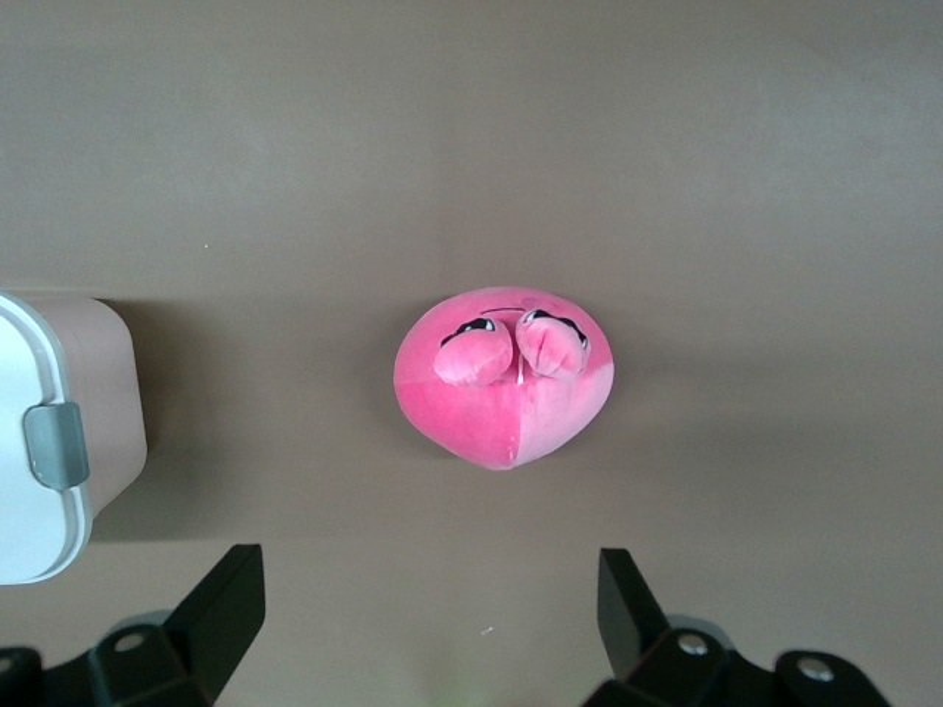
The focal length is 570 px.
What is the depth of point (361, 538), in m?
0.60
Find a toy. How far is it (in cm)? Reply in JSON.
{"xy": [503, 371], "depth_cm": 40.2}
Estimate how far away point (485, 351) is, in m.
0.39
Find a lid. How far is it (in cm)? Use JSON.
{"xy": [44, 457], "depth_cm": 41.3}
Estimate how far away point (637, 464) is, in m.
0.58
